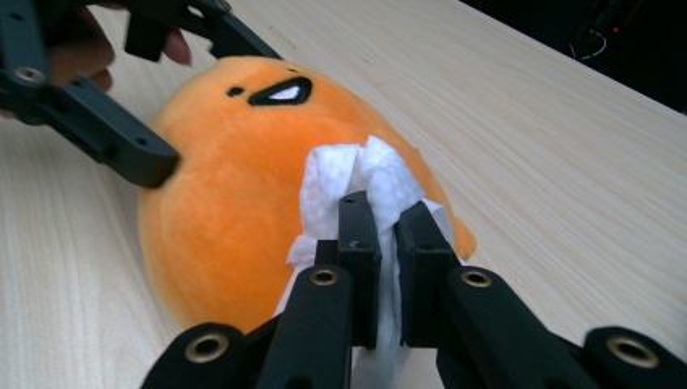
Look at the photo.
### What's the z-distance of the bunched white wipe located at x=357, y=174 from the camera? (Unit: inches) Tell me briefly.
Maybe 4.0 in.

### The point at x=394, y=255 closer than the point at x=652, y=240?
yes

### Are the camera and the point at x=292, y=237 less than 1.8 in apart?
no

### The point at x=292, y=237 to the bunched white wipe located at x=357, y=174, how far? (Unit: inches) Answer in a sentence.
That's roughly 1.0 in.

